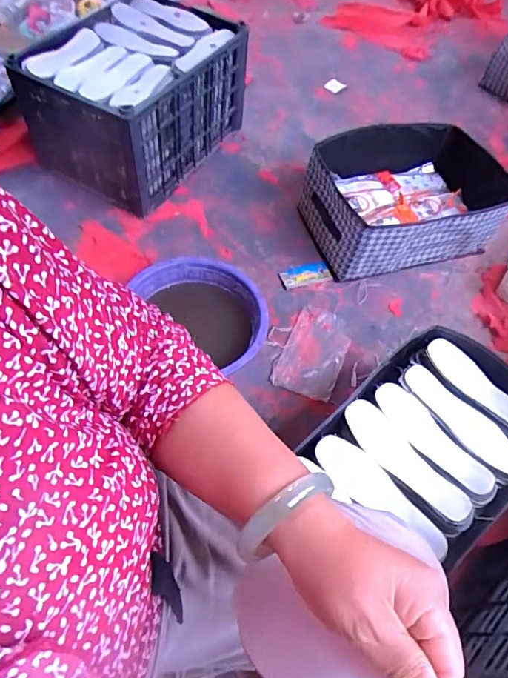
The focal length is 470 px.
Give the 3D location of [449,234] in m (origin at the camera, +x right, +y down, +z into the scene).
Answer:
(0.444, -0.236, 1.075)

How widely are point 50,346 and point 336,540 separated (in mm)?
191

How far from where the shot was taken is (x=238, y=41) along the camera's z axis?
4.168 feet

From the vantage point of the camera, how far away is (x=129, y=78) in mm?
1216

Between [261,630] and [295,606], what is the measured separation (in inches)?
1.13

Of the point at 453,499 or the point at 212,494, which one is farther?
the point at 453,499

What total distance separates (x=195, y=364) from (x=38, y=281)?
14.2 cm

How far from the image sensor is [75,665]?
23.8 cm

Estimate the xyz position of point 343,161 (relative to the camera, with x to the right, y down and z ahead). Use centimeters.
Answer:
(24.0, -47.5, 127.9)

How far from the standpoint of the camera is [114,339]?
1.040 feet

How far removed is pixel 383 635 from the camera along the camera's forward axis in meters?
0.232

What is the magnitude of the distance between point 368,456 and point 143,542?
1.610 feet

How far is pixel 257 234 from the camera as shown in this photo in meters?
1.262

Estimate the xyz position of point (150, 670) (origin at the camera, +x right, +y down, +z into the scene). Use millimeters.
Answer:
(-79, 253, 352)

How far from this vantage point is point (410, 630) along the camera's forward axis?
0.787ft

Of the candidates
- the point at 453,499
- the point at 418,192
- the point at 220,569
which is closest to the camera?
the point at 220,569

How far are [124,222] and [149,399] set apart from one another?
1.018 metres

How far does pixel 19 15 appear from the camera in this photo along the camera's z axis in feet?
5.881

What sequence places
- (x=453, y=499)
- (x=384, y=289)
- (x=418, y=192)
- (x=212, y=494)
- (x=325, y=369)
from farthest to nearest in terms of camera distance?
(x=418, y=192)
(x=384, y=289)
(x=325, y=369)
(x=453, y=499)
(x=212, y=494)

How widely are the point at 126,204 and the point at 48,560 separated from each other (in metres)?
1.153

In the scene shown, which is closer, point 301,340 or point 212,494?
point 212,494

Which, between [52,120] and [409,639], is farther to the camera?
[52,120]

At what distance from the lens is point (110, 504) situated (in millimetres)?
274
